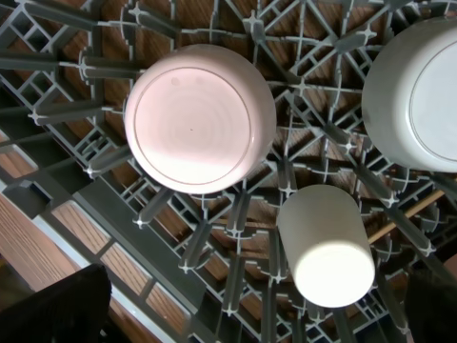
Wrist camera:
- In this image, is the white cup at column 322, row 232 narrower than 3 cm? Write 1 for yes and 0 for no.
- 0
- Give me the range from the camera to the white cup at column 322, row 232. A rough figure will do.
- 22 cm
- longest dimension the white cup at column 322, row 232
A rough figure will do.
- 10 cm
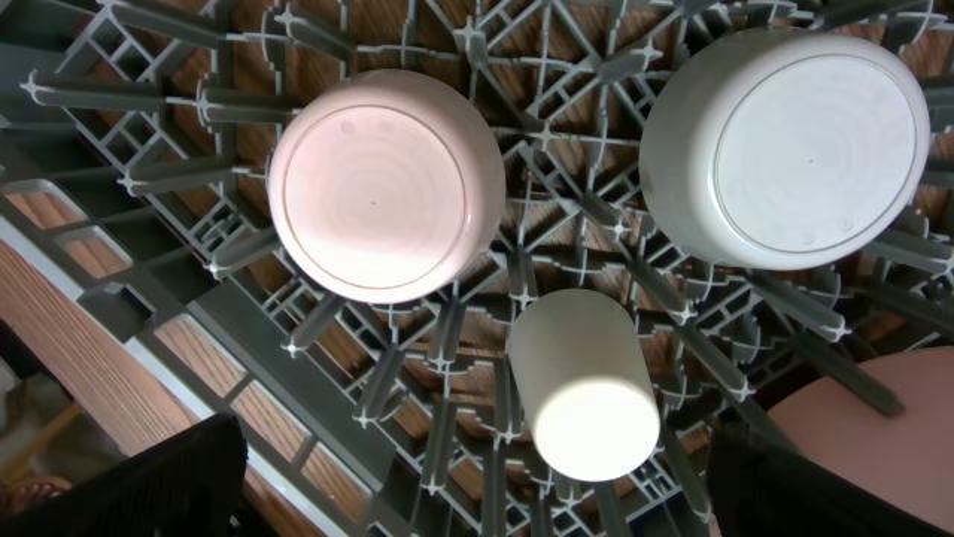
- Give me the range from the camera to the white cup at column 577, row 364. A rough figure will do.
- 22 cm
